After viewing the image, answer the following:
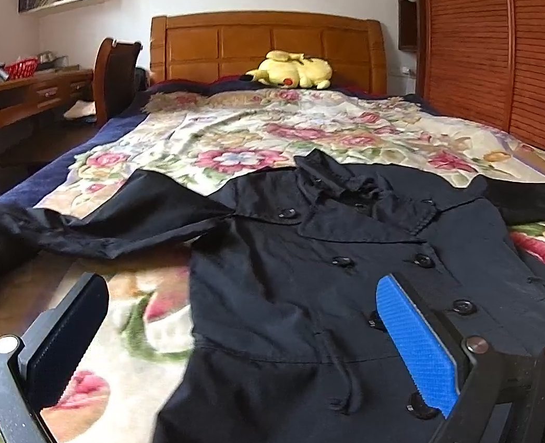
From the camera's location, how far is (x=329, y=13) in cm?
165.9

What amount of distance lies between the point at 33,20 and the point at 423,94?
244.1 centimetres

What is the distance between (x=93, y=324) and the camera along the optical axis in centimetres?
9.1

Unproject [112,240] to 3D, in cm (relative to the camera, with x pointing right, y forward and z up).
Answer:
(-18.5, 34.3, -2.5)

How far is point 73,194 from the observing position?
498 millimetres

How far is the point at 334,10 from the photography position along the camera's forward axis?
5.428 feet

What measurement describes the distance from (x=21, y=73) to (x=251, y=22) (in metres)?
1.321

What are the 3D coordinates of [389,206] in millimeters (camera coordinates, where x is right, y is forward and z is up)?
(175, 462, 19)

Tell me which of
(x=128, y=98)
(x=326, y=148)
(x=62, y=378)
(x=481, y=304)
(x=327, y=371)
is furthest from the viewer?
(x=128, y=98)

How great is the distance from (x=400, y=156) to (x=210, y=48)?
136.8cm

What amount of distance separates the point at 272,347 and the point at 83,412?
14.9 cm

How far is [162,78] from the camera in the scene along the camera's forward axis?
63.66 inches

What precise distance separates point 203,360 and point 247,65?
1.754 meters

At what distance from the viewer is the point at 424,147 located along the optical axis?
0.820 m

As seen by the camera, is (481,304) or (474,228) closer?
(481,304)

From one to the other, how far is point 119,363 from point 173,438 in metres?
0.096

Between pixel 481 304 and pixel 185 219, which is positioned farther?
pixel 185 219

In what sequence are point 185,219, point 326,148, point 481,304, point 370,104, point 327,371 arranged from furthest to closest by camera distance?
point 370,104
point 326,148
point 185,219
point 481,304
point 327,371

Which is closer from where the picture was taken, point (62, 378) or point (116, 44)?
point (62, 378)

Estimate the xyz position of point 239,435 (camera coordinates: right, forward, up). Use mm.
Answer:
(-16, 160, -129)

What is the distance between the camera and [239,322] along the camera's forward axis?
26.4 cm

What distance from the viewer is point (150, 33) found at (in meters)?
1.589

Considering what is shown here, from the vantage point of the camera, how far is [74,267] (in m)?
0.318
